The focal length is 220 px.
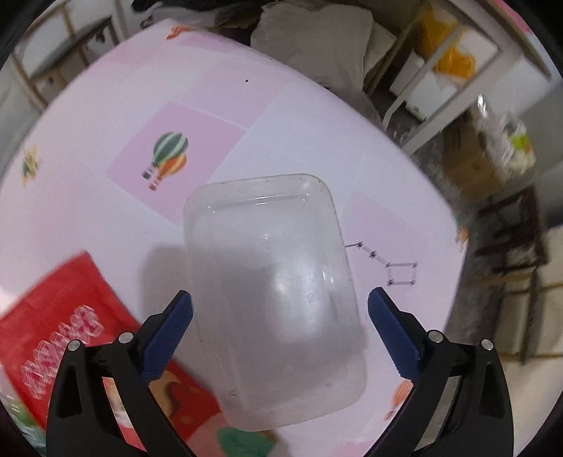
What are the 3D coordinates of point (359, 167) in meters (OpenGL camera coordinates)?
(0.075, 0.061, -0.187)

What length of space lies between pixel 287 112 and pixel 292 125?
0.018m

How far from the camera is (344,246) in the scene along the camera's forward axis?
6.48 inches

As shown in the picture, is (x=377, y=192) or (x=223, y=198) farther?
(x=377, y=192)

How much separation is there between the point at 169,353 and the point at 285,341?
0.087 meters

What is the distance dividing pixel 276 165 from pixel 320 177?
3.8 cm

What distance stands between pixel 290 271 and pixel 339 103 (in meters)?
0.192

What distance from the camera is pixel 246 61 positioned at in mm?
204

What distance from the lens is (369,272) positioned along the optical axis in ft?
0.534

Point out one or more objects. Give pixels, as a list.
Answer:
- clear plastic container (278, 295)
- red packet (70, 316)

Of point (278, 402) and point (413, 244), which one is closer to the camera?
point (278, 402)

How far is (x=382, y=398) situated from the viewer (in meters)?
0.137

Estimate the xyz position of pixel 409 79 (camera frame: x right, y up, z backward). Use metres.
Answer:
(0.683, 0.807, -0.766)

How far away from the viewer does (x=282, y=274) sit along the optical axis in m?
0.152

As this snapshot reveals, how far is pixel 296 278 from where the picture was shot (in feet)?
0.501

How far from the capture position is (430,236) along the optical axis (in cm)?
18.4

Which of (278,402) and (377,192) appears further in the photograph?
(377,192)

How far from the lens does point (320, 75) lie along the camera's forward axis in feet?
2.487
